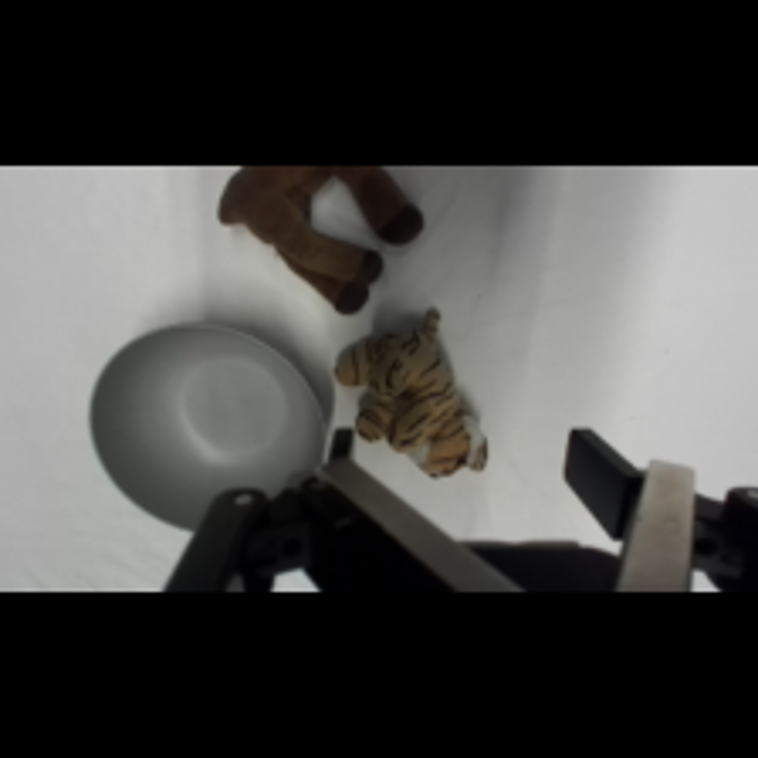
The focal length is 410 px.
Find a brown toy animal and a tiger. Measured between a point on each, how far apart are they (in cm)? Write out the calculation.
Brown toy animal: at (292, 228), depth ≈ 28.4 cm
Tiger: at (411, 394), depth ≈ 31.8 cm
Gap across the image ≈ 14.4 cm
Depth gap = 31.8 − 28.4 = 3.4 cm
Total distance = √(gap across the image² + depth gap²) = √(14.4² + 3.4²) = 14.8 cm
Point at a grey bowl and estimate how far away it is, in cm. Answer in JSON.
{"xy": [204, 414], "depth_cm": 36.8}
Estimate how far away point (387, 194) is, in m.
0.273
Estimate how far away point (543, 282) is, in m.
0.336
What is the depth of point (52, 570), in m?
0.425
